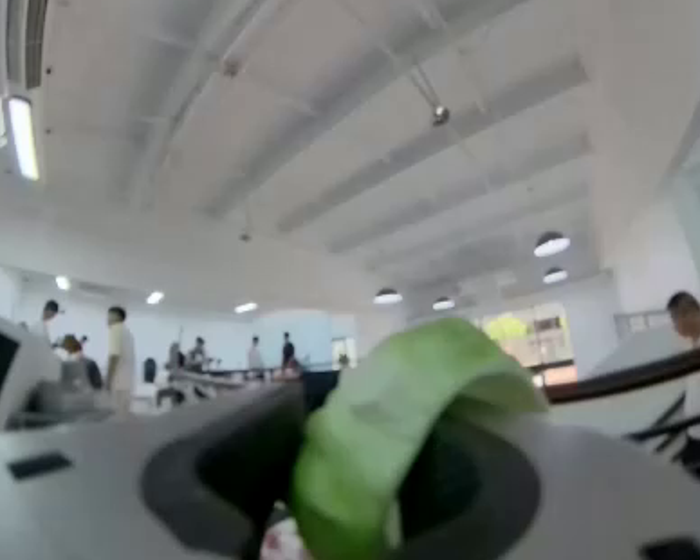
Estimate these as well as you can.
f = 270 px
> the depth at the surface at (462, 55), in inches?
81.7
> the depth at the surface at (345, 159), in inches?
141.6
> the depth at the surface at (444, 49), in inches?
72.1
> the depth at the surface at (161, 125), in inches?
84.5
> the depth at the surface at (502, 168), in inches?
151.1
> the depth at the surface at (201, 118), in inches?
92.7
